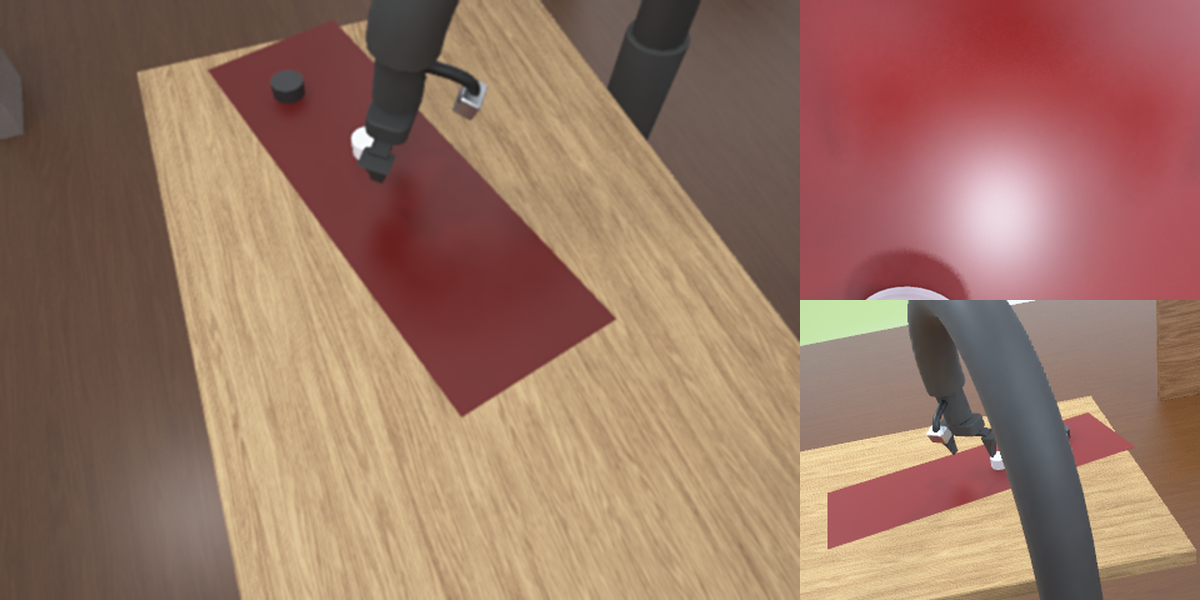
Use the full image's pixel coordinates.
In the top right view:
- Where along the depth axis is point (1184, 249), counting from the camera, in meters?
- 0.152m.
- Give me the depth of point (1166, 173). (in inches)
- 5.6in.
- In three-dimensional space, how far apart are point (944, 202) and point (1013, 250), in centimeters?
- 2.6cm.
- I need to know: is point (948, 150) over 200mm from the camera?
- No.
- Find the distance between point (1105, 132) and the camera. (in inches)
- 5.3in.
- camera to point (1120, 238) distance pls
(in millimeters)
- 150mm.
